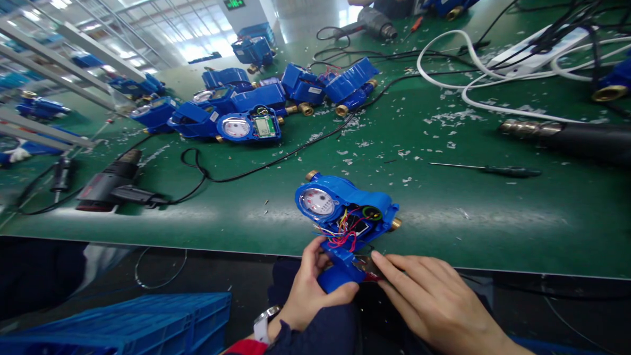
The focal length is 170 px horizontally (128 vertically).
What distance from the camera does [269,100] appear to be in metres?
0.43

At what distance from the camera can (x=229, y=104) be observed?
479 millimetres

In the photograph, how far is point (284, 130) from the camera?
0.48m

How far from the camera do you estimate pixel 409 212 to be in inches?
11.73

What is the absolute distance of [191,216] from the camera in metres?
0.39

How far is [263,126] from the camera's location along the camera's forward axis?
39.3 cm

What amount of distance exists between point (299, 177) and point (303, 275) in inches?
9.38

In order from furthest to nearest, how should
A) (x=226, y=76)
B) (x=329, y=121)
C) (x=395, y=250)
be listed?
(x=226, y=76) > (x=329, y=121) > (x=395, y=250)

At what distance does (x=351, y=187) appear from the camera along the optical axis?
259mm

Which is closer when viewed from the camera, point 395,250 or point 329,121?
point 395,250

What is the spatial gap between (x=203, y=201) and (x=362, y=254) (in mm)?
391

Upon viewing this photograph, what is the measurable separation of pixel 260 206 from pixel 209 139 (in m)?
0.37

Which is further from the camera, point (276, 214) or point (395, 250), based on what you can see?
point (276, 214)

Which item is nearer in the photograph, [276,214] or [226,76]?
[276,214]

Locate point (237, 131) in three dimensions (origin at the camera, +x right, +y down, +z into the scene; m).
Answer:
(-0.193, -0.151, 0.405)

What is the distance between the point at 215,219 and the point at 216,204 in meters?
0.05

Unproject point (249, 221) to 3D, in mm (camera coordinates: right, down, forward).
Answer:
(-140, 124, 354)

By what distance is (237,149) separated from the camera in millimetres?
477

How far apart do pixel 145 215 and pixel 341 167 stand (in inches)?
20.81

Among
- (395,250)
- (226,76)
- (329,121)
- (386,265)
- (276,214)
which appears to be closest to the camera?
(386,265)

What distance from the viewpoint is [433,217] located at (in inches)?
11.26

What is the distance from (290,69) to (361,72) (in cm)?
17.4

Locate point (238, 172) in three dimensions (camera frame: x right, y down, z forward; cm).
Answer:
(-20.1, -1.8, 43.4)
